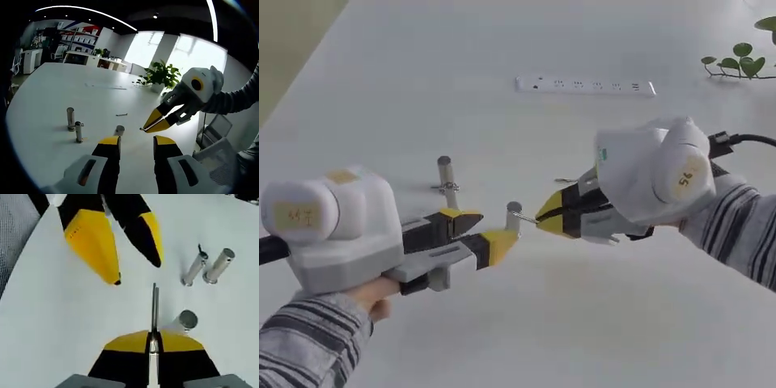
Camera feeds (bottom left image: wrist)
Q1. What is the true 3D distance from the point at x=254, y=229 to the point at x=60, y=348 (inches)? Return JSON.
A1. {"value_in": 20}

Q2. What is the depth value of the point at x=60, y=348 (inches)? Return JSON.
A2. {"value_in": 8}

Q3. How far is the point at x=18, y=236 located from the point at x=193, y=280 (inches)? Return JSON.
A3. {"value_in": 12}

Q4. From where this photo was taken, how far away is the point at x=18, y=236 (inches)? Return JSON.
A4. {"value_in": 10}

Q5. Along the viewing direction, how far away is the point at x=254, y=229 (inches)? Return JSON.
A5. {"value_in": 15}

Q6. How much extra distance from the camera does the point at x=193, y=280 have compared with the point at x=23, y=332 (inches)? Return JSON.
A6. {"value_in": 3}

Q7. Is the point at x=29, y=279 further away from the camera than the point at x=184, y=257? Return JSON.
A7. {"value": false}

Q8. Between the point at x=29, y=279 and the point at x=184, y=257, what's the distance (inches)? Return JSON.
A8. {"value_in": 10}

